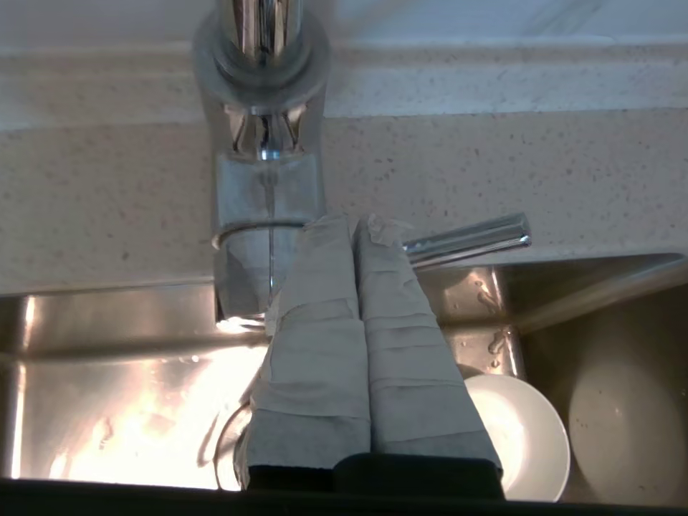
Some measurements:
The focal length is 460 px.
1. What's the range from the camera to the spot at pixel (147, 225) (cm)? No need to be exact. Spell it out.
twenty-four centimetres
2. What's the camera's distance to the spot at pixel (41, 119) (cm)? No need to be exact. Spell it out.
twenty-four centimetres
3. what is the distance from camera to the spot at pixel (560, 349) minus the distance to the spot at pixel (647, 322)
Measure in cm. No need to be exact. Spell it out.
nine centimetres
4. how far away is the spot at pixel (447, 58) from the spot at pixel (147, 225)
Measure in cm. No need to be exact. Spell it out.
eighteen centimetres
5. Can you tell how far the spot at pixel (179, 428) is from the camera (cm)? No need to be exact. Spell it out.
forty-three centimetres
6. Camera distance of the spot at pixel (602, 223) (cm)? No need to be exact. Spell it out.
twenty-nine centimetres
